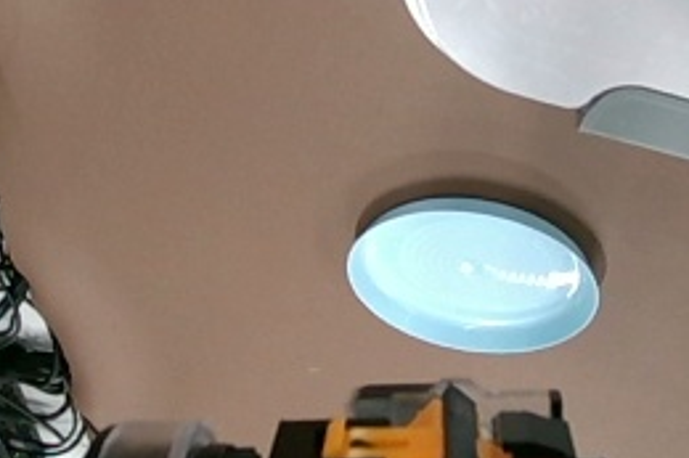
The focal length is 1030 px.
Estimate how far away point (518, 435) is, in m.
0.14
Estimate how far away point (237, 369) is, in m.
0.95
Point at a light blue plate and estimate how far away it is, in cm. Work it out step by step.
Location: (478, 276)
Endpoints: (348, 275), (592, 275)
Span in pixels = 592 - 348 = 244 px
True span ≈ 18.0 cm
Distance = focal length * true span / span in pixels = 1030 * 18.0 / 244 = 76.0 cm
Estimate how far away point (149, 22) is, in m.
0.63
